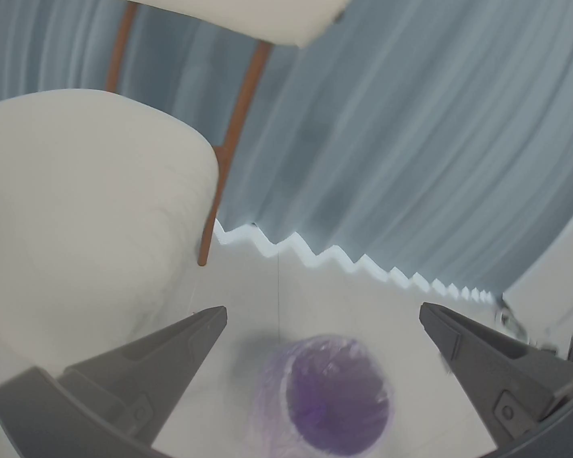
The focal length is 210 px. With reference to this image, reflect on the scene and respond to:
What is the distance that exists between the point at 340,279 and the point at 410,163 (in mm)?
562

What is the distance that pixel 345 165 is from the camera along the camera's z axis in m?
0.69

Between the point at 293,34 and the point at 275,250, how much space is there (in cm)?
73.7

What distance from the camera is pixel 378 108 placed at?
53.9cm

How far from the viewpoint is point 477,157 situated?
571 millimetres

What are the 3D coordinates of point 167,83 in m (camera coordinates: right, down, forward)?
(-0.360, -0.403, 0.484)

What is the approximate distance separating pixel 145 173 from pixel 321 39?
1.709 ft

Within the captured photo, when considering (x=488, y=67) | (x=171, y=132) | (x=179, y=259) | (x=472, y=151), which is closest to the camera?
(x=179, y=259)

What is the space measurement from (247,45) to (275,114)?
20.5 cm

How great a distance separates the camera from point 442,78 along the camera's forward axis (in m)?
0.39

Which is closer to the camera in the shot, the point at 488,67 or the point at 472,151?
the point at 488,67

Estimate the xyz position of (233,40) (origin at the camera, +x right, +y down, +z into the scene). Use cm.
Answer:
(-15.0, -45.4, 38.9)

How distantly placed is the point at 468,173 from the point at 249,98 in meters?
0.85

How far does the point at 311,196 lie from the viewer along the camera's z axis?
2.317 ft

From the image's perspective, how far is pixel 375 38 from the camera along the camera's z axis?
35.9 cm

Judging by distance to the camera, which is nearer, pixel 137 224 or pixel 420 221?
pixel 137 224

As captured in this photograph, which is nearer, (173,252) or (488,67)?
(173,252)

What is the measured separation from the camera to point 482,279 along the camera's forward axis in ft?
3.71

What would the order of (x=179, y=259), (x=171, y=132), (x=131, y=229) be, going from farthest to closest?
1. (x=171, y=132)
2. (x=179, y=259)
3. (x=131, y=229)

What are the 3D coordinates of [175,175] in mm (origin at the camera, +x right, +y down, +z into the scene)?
(-117, -53, 204)

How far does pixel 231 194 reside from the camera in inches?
26.46

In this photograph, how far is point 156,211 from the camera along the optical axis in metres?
0.16

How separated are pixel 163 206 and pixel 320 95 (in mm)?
541
